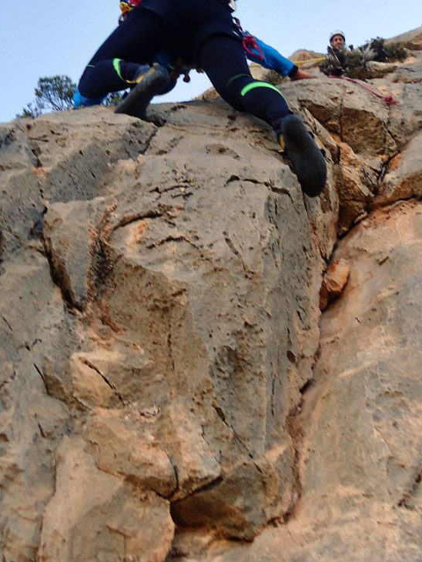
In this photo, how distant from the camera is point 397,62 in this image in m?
8.53

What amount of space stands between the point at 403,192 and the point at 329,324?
1.46m

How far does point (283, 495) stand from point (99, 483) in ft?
2.97

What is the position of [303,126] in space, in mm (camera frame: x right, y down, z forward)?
(655, -1091, 4413)

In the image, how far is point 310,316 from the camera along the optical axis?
427 cm

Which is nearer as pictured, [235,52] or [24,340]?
[24,340]

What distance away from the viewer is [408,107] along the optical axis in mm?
6070

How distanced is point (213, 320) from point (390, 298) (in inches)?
52.9

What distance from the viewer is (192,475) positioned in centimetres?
316

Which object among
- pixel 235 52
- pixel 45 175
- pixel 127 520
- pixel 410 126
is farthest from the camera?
pixel 410 126

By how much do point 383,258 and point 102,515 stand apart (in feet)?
8.73

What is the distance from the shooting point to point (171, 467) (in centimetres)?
316

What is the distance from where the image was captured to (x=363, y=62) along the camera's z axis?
8.20 m

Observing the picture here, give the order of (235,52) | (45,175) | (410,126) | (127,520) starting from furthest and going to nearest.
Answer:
(410,126) → (235,52) → (45,175) → (127,520)

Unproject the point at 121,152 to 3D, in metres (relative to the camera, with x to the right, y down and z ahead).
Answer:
(-0.62, -0.90, 4.38)

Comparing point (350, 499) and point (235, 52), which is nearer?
point (350, 499)

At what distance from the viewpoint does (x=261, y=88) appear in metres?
4.71

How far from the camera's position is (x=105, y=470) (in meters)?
3.15

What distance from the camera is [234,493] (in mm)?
3205

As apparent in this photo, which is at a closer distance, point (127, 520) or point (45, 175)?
point (127, 520)

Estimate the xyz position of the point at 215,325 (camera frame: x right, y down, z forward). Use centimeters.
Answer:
(2, 22, 347)

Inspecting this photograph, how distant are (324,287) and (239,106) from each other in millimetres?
1641

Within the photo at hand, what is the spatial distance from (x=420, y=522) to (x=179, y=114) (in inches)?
140
